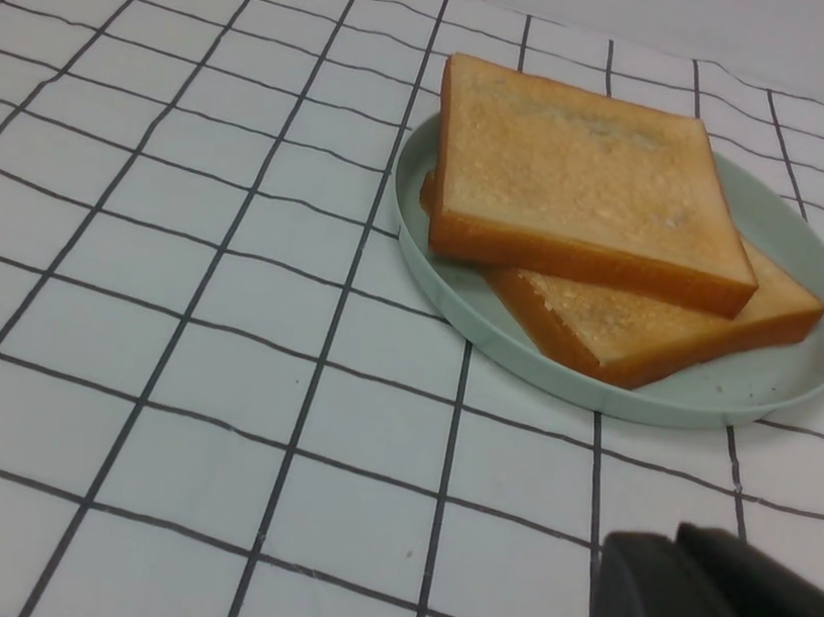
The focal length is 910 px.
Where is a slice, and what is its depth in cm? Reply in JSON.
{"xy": [579, 198], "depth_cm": 32.9}
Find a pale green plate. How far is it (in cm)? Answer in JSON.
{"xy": [737, 387], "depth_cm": 32.7}
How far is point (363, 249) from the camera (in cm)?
34.0
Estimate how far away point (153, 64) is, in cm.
39.5
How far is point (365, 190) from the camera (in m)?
0.365
